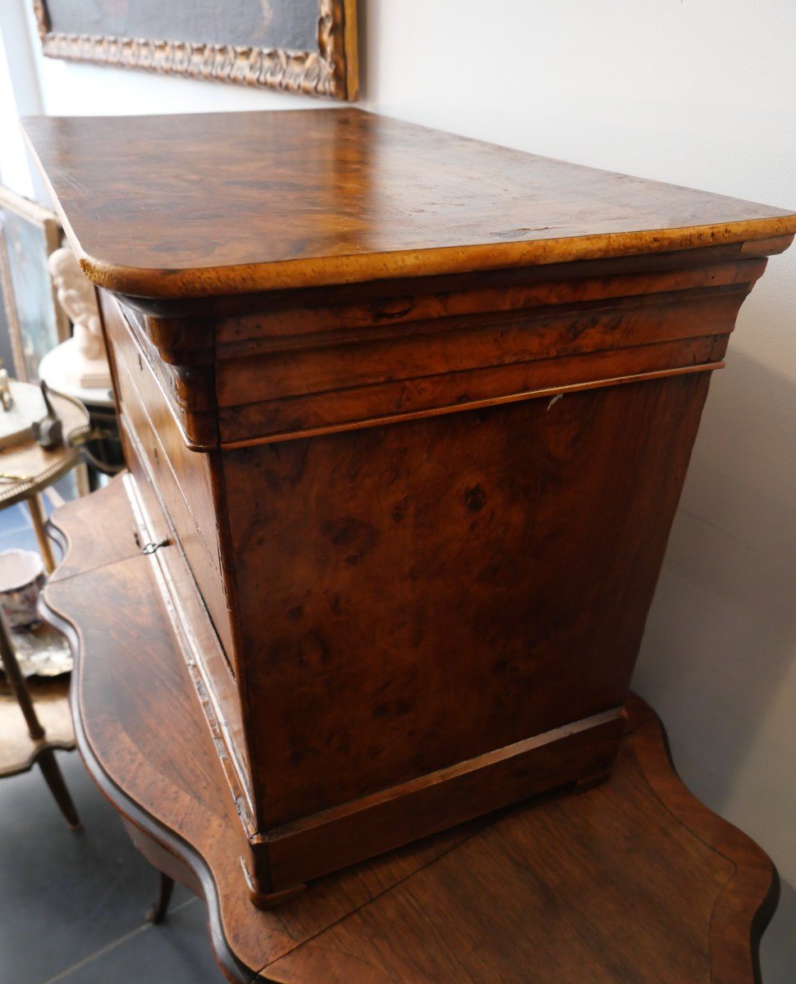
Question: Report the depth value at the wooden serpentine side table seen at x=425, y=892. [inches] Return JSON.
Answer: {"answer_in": 39.8}

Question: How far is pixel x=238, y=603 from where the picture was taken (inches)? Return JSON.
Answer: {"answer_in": 33.3}

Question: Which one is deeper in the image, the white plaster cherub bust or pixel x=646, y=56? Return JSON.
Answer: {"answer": "white plaster cherub bust"}

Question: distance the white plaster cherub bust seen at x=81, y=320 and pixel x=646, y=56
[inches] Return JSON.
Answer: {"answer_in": 49.4}

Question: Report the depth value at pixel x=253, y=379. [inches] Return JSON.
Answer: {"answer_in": 30.2}

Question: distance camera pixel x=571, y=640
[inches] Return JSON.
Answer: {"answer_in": 40.1}

